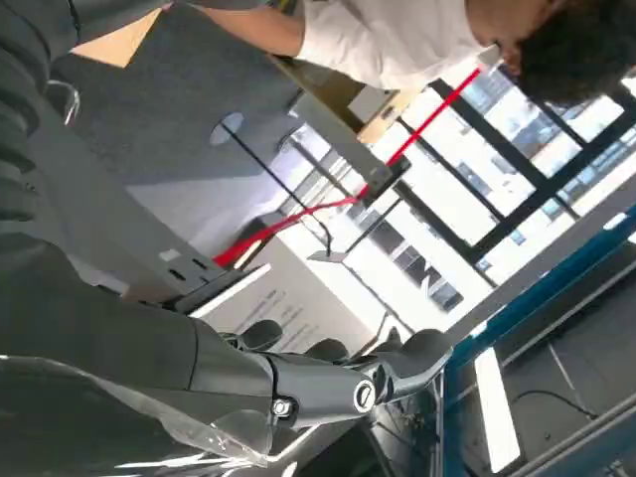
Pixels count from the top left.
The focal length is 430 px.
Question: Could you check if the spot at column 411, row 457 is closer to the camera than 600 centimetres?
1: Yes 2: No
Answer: 1

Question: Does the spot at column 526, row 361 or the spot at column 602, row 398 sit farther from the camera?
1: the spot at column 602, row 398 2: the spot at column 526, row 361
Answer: 2

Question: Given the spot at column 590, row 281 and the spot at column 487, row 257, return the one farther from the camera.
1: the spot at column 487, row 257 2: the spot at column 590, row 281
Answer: 1

